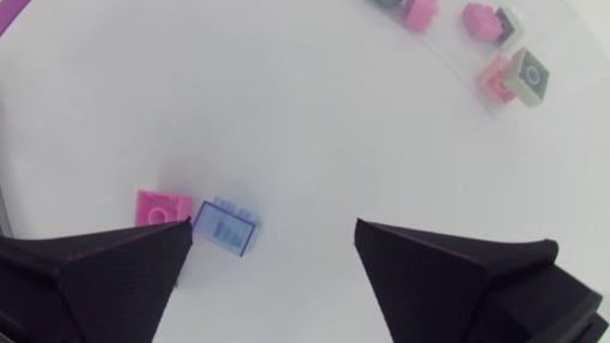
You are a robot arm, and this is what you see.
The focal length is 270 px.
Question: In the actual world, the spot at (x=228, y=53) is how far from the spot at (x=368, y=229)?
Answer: They're about 16.5 cm apart.

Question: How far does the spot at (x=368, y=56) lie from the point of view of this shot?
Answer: Estimated at 19.1 cm.

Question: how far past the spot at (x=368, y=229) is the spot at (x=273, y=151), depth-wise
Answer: Just about 8.1 cm.

